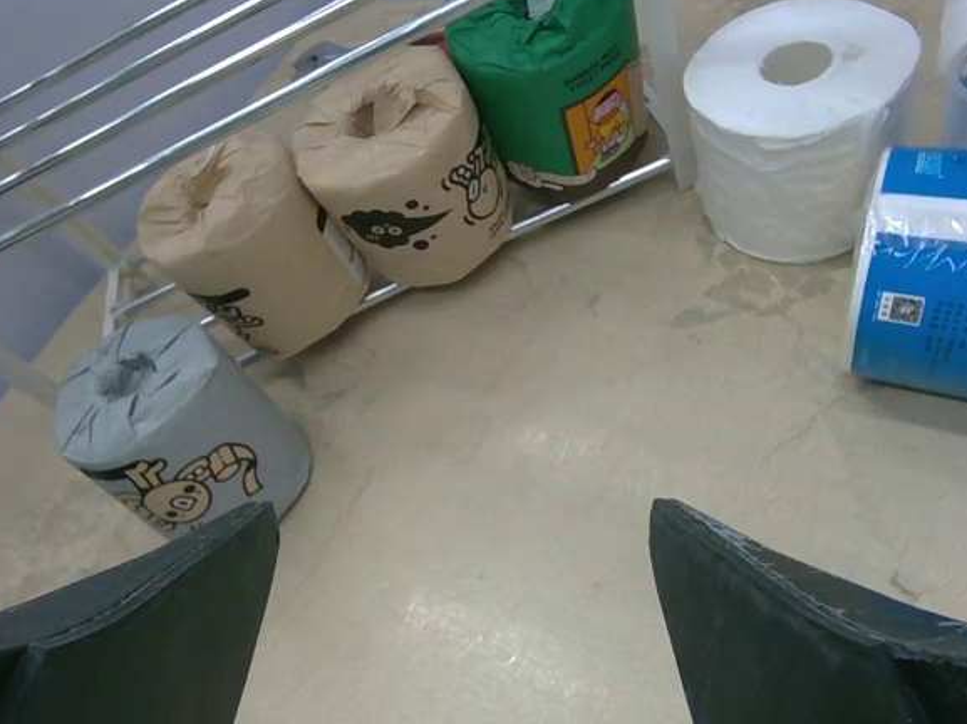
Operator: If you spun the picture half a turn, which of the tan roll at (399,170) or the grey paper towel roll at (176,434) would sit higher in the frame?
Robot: the grey paper towel roll
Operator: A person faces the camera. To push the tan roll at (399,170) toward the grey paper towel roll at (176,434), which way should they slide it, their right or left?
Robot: right
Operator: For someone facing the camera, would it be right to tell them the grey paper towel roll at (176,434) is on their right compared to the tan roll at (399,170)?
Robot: yes
